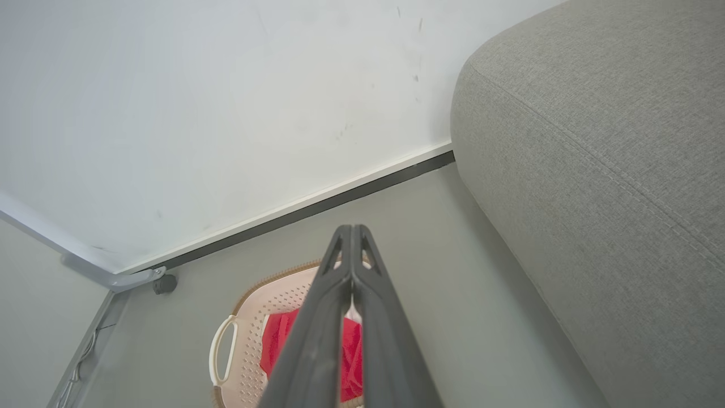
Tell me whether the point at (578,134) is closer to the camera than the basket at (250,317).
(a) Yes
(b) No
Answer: (a)
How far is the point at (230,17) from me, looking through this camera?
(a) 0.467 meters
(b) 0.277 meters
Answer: (a)
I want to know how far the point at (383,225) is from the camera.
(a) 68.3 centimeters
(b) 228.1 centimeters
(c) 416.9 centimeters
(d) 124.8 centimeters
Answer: (a)
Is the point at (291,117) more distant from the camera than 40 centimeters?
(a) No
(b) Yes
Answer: (b)
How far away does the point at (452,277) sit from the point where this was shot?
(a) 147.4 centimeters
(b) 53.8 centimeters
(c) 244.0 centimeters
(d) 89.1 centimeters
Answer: (b)
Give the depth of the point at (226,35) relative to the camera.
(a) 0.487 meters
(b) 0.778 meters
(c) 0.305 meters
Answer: (a)
